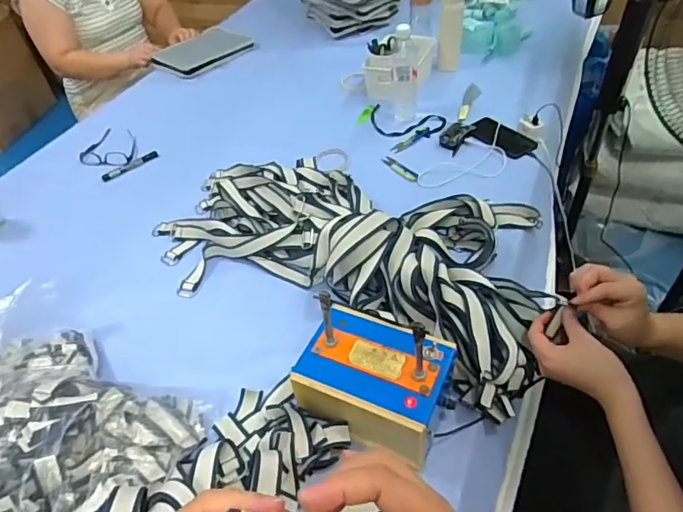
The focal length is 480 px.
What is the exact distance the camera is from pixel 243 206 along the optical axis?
0.971m

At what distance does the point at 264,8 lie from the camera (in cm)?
175.2

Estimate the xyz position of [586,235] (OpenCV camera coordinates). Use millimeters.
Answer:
(892, -76, 1768)

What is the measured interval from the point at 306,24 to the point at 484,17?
59.8 cm

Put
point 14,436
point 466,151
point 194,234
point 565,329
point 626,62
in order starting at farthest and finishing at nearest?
1. point 626,62
2. point 466,151
3. point 194,234
4. point 565,329
5. point 14,436

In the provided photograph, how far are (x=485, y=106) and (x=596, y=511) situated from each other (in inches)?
36.88

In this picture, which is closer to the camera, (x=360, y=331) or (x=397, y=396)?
(x=397, y=396)

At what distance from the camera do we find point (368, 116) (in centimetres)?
126.0

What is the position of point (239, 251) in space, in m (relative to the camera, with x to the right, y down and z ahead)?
(-0.187, -0.008, 0.890)

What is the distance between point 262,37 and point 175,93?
36.8cm

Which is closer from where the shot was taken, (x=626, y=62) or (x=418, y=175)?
(x=418, y=175)

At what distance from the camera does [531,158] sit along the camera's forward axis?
1.069 meters

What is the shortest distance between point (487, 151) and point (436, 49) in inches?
18.02

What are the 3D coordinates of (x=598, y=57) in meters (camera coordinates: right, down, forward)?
(0.880, -0.682, 1.667)

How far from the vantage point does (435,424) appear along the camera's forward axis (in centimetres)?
65.3

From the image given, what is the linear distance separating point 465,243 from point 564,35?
3.425 ft

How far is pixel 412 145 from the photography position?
115.4cm

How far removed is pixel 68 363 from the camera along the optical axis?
2.333ft

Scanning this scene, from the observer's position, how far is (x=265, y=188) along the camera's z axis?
99.8 centimetres

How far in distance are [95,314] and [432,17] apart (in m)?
1.201

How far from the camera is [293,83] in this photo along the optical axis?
1605 mm

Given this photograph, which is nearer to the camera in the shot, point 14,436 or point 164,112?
point 14,436

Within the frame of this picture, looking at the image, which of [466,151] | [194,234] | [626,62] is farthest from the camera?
[626,62]
